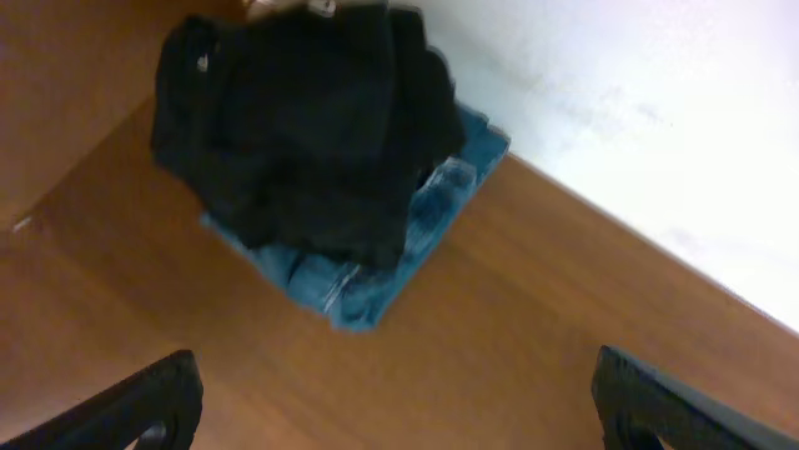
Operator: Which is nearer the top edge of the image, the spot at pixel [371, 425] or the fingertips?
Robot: the fingertips
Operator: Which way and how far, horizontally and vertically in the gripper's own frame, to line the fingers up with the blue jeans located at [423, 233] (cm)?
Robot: 2.5 cm right, 13.0 cm down
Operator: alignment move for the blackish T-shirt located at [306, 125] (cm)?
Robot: 6.5 cm left, 1.1 cm up
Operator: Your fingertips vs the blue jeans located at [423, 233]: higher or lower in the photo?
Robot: lower
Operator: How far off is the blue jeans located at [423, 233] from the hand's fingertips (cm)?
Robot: 35.0 cm
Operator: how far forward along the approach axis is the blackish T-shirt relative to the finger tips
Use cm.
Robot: 21.1 cm
